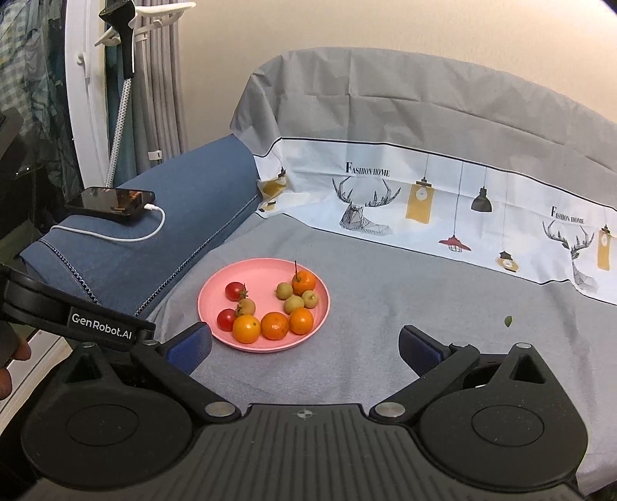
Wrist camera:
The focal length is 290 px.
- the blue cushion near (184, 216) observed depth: 46.0 cm
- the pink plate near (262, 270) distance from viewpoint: 50.5 cm
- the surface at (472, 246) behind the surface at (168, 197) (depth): 15.7 cm
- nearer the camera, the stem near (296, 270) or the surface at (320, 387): The surface at (320, 387)
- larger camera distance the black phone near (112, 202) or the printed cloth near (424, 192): The printed cloth
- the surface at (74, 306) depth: 10.9 cm
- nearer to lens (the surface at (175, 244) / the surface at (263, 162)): The surface at (175, 244)
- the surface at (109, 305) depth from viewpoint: 30.9 cm
